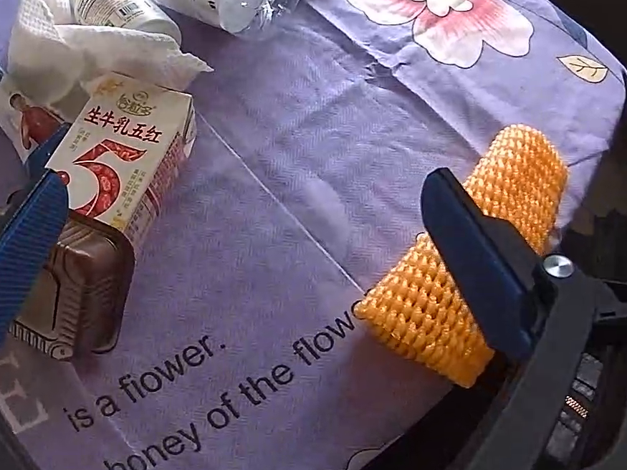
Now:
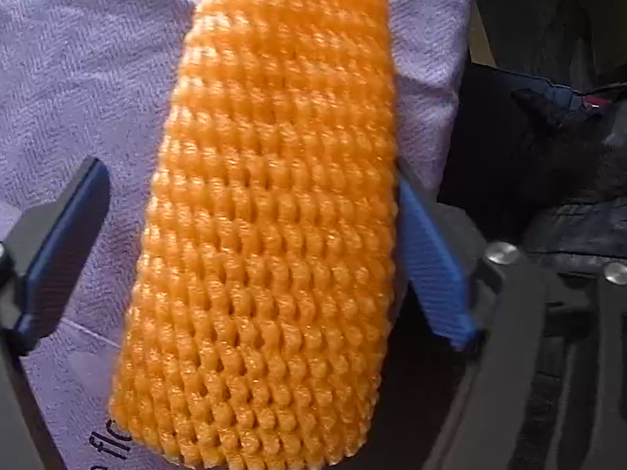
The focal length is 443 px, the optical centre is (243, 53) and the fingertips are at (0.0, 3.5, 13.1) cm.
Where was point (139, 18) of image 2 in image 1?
[437, 133]
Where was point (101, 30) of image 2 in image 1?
[416, 129]
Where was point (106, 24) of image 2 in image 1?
[419, 128]
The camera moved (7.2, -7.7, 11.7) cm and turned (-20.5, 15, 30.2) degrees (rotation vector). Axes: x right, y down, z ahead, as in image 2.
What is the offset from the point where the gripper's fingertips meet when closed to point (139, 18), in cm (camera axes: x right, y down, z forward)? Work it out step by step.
Same point in image 1: (437, 133)
Lens distortion: too large to triangulate
Depth by eye ≈ 14.3 cm
Right of the camera = (x − centre x) × depth ÷ focal length = (139 − 243) × 14.3 ÷ 443 = -3.4 cm
Down from the camera = (y − centre y) × depth ÷ focal length = (18 − 53) × 14.3 ÷ 443 = -1.1 cm
Offset = (right, down, depth) − fingertips = (-3.4, -1.1, 14.3) − (0.0, 3.5, 13.1) = (-3.4, -4.6, 1.2) cm
Would closing now pinch that exact spot? no
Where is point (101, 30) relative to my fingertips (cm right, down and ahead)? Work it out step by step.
Same point in image 1: (416, 129)
Lens distortion: too large to triangulate
Depth by eye ≈ 14.2 cm
Right of the camera ≈ -4.7 cm
Down from the camera ≈ -0.8 cm
Offset = (right, down, depth) − fingertips = (-4.7, -0.8, 14.2) − (0.0, 3.5, 13.1) = (-4.7, -4.3, 1.1) cm
Would closing now pinch that exact spot? no
